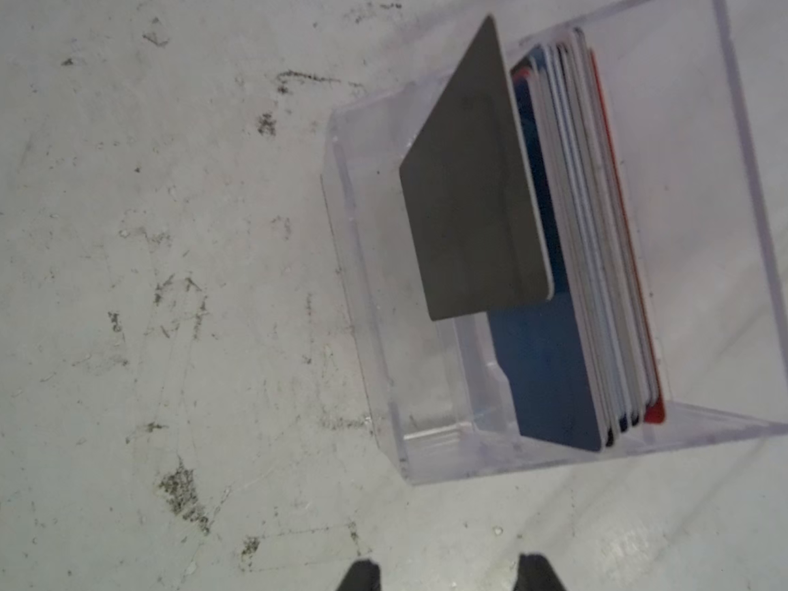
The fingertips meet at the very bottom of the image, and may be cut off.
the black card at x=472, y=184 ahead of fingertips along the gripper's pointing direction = 51 mm
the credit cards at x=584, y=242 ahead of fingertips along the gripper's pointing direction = 39 mm
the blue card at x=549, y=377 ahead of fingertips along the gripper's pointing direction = 37 mm
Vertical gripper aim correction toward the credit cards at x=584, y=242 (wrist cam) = Up
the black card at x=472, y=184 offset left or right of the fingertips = Right by 6 mm
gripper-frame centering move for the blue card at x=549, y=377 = Right by 26 mm, up by 24 mm
